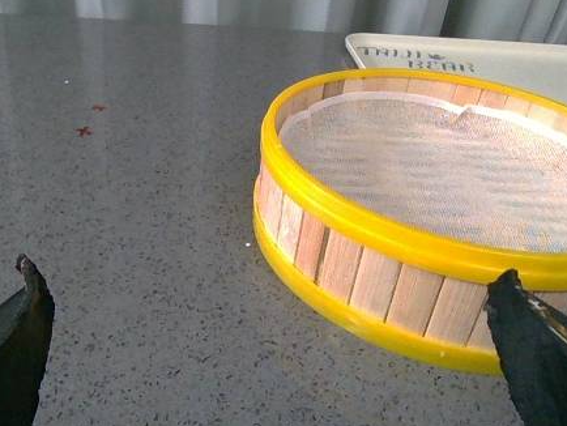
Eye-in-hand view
Compared with the jaws, is the basket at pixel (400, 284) on the left or the right?
Right.

What's the along-axis gap between the gripper tips and the basket?
10 cm.

